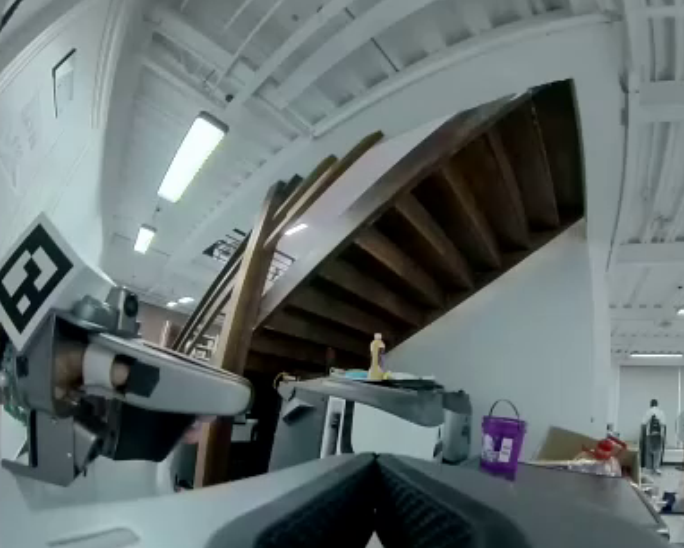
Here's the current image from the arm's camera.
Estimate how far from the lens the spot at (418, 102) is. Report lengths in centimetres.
It's 121.8 centimetres away.
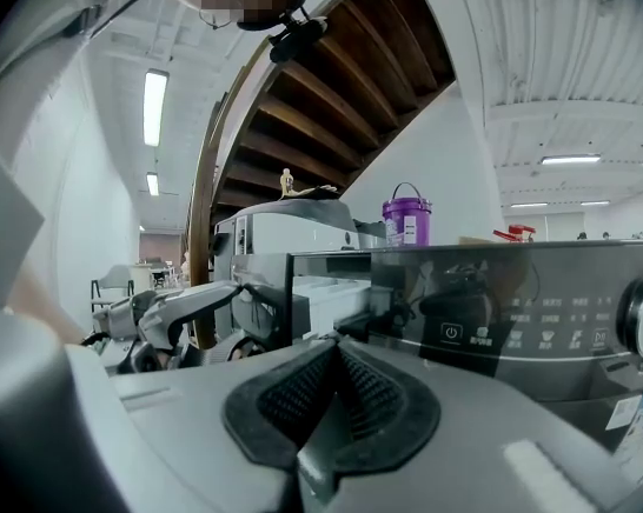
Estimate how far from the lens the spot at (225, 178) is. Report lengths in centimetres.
It's 122.8 centimetres away.
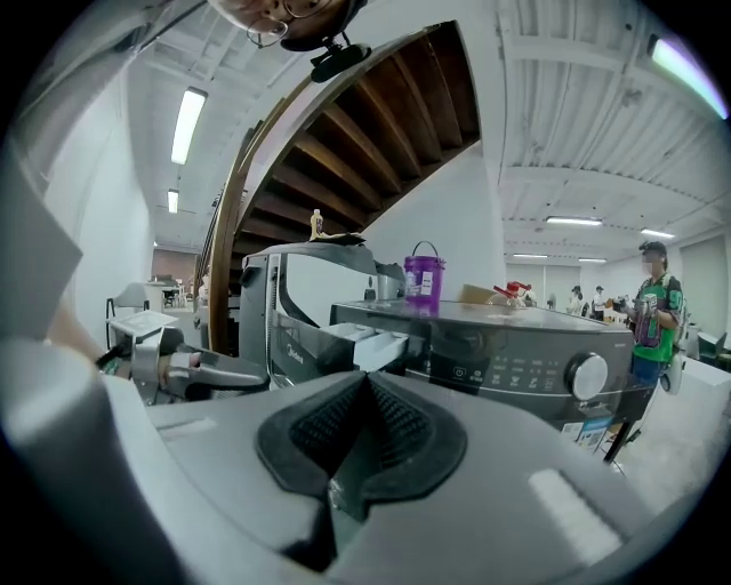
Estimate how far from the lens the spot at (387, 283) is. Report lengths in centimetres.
It's 129.9 centimetres away.
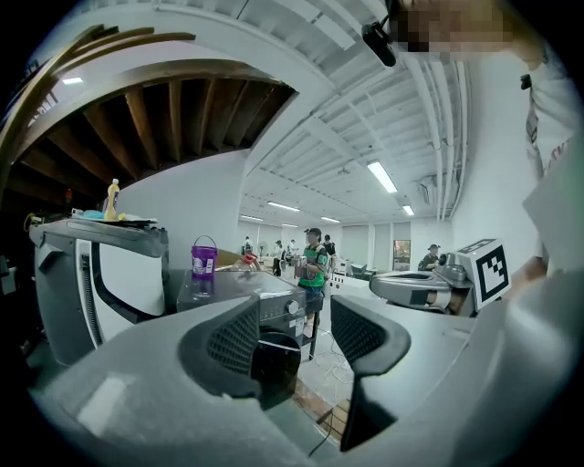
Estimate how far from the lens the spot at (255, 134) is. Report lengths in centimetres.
It's 170.2 centimetres away.
